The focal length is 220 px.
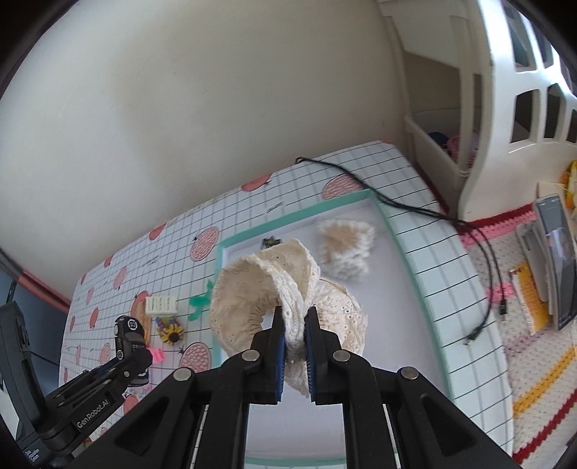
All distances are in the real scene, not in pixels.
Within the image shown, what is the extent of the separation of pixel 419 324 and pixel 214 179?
0.506m

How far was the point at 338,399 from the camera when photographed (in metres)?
0.064

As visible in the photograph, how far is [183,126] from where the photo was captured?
369 mm

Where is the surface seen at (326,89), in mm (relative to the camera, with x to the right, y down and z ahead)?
(65, -321, 341)

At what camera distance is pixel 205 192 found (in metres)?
0.521

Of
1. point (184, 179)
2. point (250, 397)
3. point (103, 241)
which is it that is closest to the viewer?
point (250, 397)

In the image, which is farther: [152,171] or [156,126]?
[152,171]

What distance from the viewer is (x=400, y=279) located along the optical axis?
0.720 ft

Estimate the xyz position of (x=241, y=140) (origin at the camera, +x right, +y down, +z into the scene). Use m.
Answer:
(-0.109, -0.245, 0.422)

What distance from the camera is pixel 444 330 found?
17.7 cm

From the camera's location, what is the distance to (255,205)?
38.1cm

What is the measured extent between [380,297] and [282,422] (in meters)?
0.170

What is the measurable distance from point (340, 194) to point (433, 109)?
12.63 inches

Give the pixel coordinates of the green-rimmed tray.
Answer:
[407,252]

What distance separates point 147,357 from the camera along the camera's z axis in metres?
0.158

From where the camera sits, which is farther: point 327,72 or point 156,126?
point 156,126

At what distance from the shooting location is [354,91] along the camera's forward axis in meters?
0.340

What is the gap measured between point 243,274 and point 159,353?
26.7 cm
